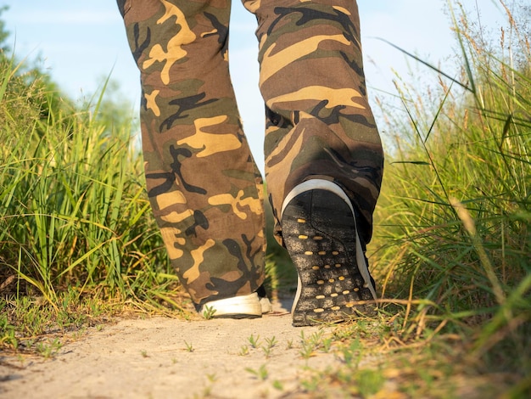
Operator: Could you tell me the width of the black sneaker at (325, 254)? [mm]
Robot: 100 mm
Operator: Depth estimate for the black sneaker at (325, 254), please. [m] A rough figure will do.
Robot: 1.22 m
